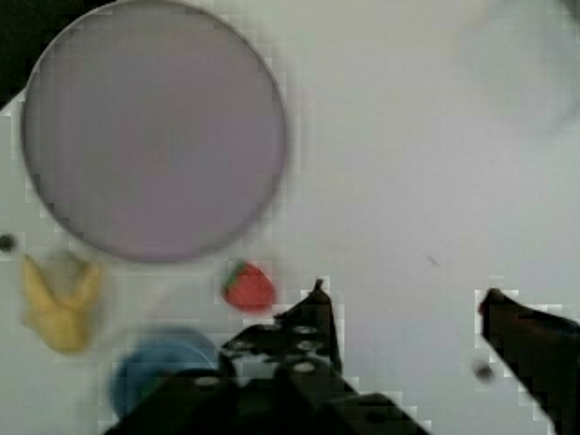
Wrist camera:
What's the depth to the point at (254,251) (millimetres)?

536 mm.

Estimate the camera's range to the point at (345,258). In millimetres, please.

534 mm.

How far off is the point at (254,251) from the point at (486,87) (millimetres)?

275 mm.

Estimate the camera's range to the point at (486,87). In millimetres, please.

541 mm.

